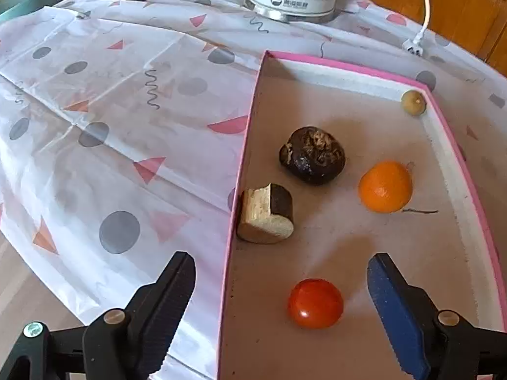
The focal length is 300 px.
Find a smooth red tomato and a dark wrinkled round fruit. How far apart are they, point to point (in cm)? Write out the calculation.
Smooth red tomato: pixel (315, 304), depth ≈ 14.7 cm
Dark wrinkled round fruit: pixel (313, 154), depth ≈ 21.1 cm
Difference across the image ≈ 8.3 cm
Depth difference = 21.1 − 14.7 = 6.4 cm
Straight-line distance = √(difference across the image² + depth difference²) = √(8.3² + 6.4²) = 10.5 cm
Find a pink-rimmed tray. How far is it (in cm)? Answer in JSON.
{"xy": [464, 179], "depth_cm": 22.3}
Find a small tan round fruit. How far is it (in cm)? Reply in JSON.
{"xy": [412, 102], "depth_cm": 29.4}
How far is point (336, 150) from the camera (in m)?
0.217
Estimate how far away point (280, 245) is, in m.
0.190
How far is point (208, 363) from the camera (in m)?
0.150
